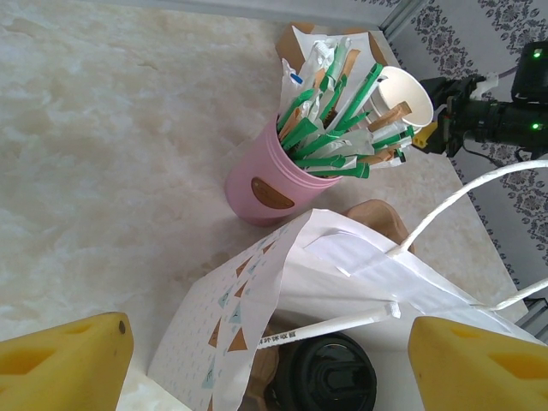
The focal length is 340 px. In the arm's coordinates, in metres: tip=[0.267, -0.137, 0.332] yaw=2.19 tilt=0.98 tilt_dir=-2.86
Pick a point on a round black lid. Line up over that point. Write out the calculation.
Round black lid: pixel (330, 381)
Going straight down, the gripper lands at: (135, 358)
Error right in the image: about 0.150 m
Error up in the image: about -0.019 m
Image right, in the arm's axes = (cos(yaw), sin(yaw)) = (cos(2.19), sin(2.19)) = (-0.580, 0.814)
Image up, in the arm's axes = (-sin(yaw), cos(yaw)) = (-0.814, -0.580)
Move = error right * image right + error up * image up = 0.150 * (-0.580, 0.814) + (-0.019) * (-0.814, -0.580) = (-0.072, 0.133) m
Goal = tip + move = (0.267, -0.137) + (-0.072, 0.133) = (0.195, -0.004) m
Length of the move = sqrt((-0.072)^2 + 0.133^2) = 0.151 m
Lined up before the move (within 0.02 m)? 0.151 >= 0.02, so no
